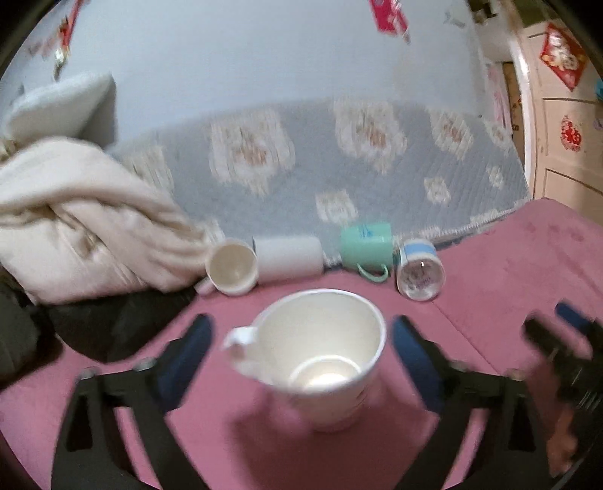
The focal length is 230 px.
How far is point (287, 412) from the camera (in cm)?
17.1
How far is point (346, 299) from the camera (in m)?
0.154
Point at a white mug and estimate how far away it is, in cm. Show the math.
Pixel: (283, 257)
Opposite edges: (258, 260), (322, 251)
Span in pixels = sqrt((322 - 258)^2 + (260 - 251)^2) = 65 px
Physical span ≈ 10.7 cm
Depth = focal length * physical span / span in pixels = 230 * 10.7 / 65 = 37.9 cm
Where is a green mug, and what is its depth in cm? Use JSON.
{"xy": [367, 245], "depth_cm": 37.2}
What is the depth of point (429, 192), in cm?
52.2
